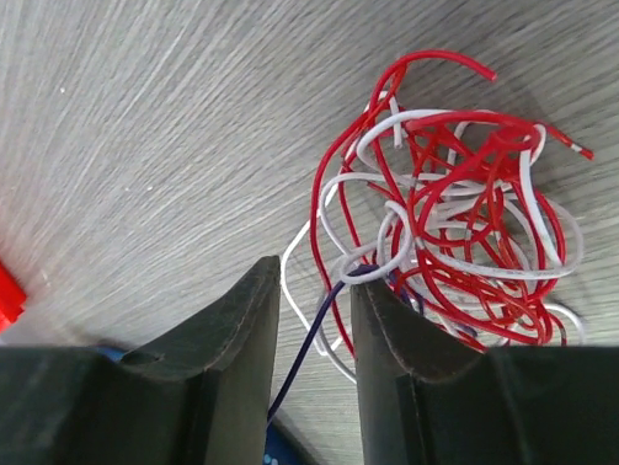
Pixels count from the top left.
What's the distance from my viewpoint to the spot at pixel <251, 20> (centimetres)? Around 15.1 cm.
What is the depth value of the spot at pixel <167, 305> (centimetres)? Somewhere near 31.6 cm.
Camera distance of the spot at pixel <83, 289> (centimetres)? About 39.6 cm from the camera.
